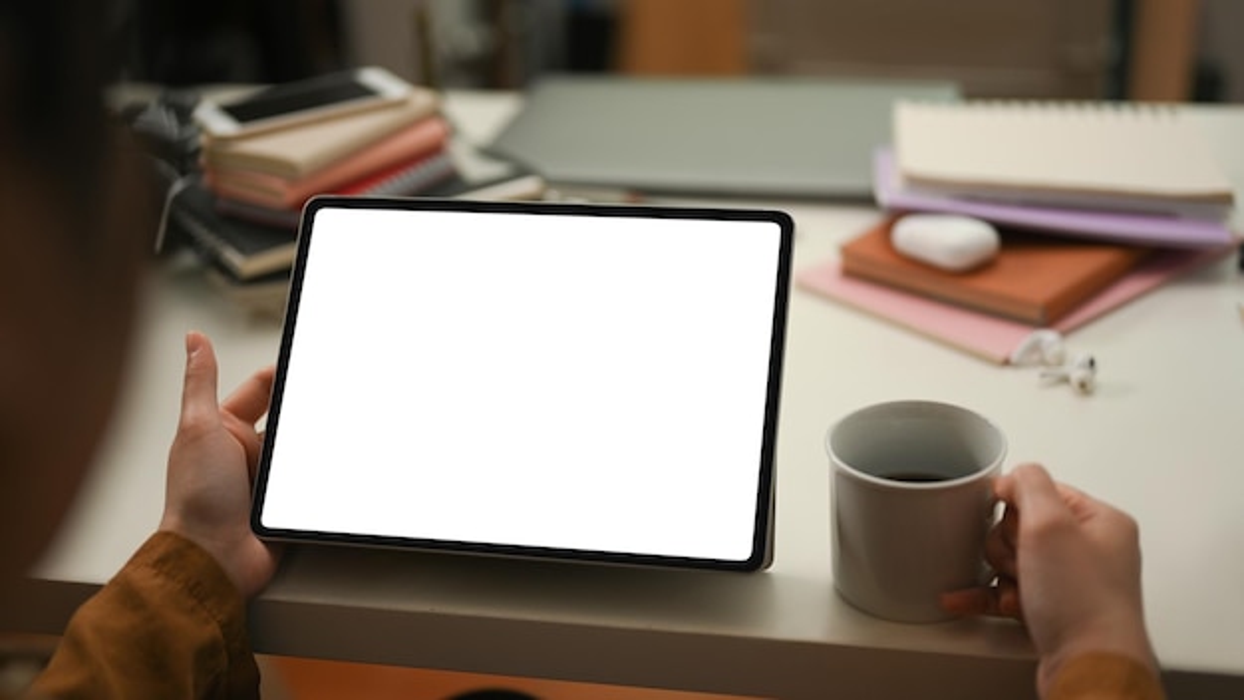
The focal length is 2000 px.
How far into the scene is the spiral notebook near (1062, 154), counting from the camera? Use feet. Roughly is fine. Approx. 4 ft
Between the dark gray laptop near (708, 132) and the purple notebook near (1052, 217), what's the distance? Use feet. Roughly is fine. Approx. 1 ft
Can you tell how far the purple notebook near (1052, 217) is from the camera? Use feet. Roughly is fine. Approx. 4 ft
